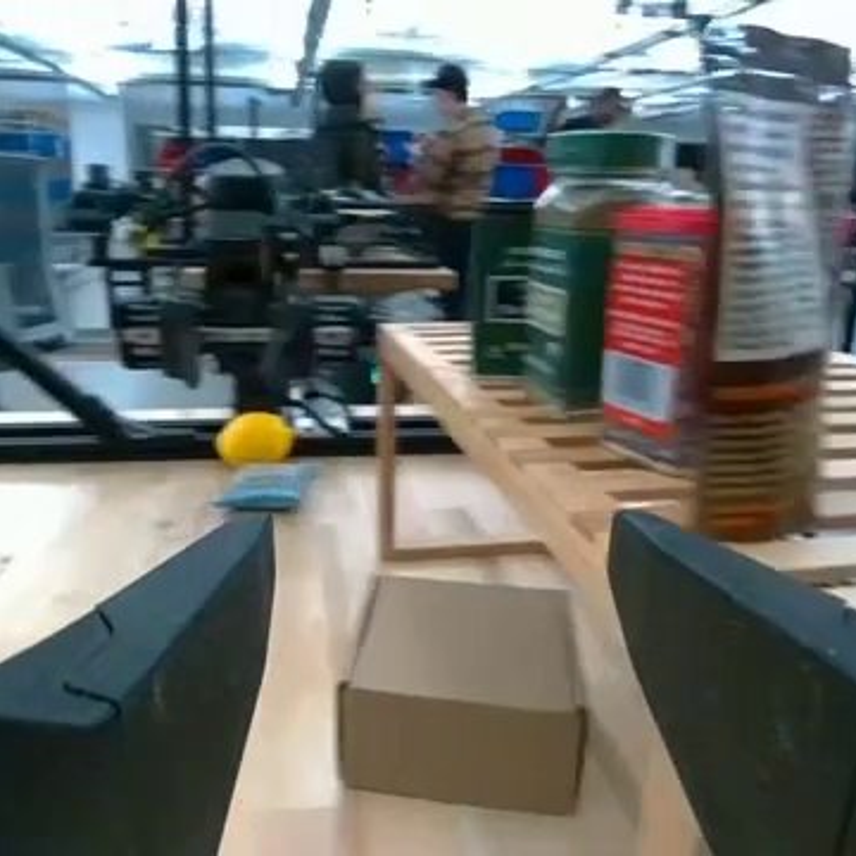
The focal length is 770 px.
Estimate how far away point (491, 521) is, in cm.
62.3
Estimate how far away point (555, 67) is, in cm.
398.3
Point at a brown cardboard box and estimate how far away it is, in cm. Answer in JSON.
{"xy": [462, 716], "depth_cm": 32.1}
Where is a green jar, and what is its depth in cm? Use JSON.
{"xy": [609, 165], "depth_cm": 27.7}
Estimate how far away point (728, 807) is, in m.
0.079
